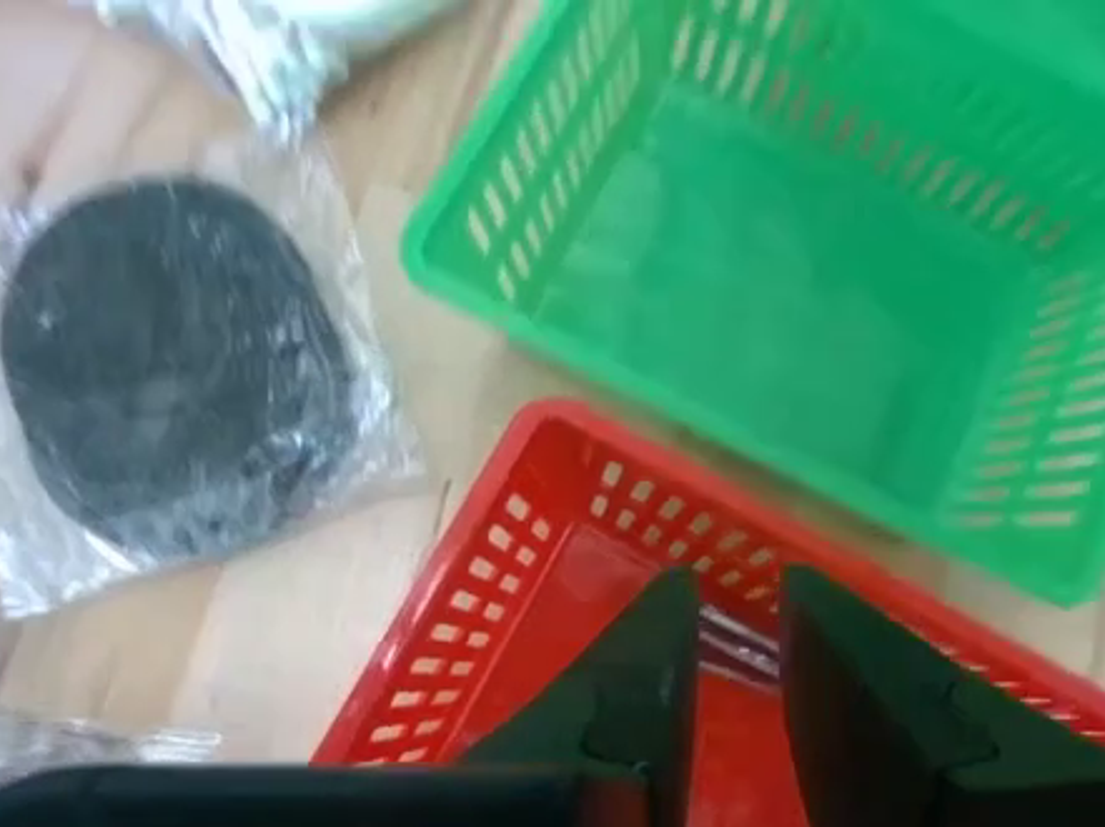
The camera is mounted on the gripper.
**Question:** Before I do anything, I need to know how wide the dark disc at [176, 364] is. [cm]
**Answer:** 7.4 centimetres, roughly.

